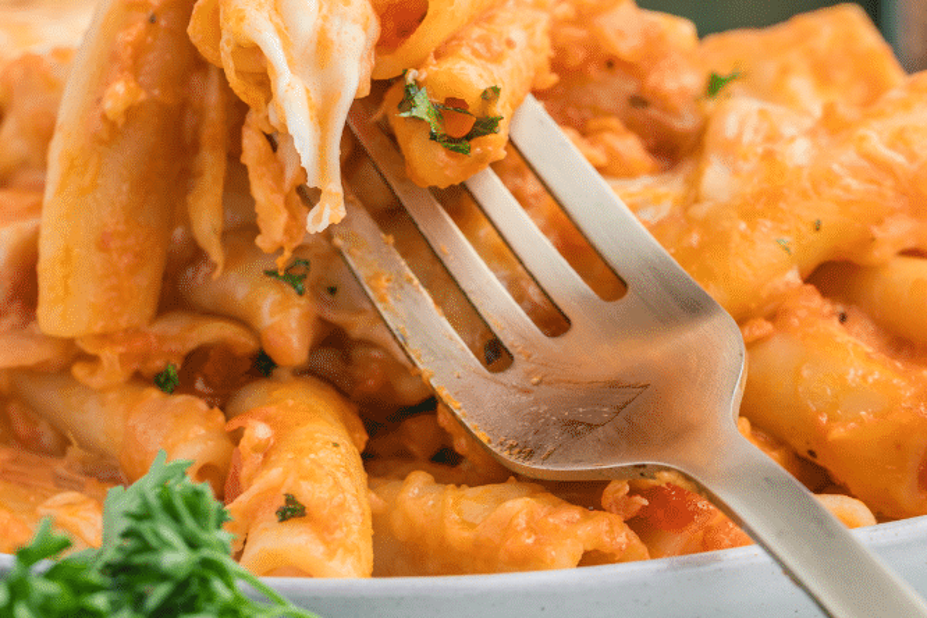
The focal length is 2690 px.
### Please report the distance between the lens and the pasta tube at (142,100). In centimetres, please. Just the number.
25.2

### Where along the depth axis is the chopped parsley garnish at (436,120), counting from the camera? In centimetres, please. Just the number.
24.5

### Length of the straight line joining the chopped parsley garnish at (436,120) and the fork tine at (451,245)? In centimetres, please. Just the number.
1.4

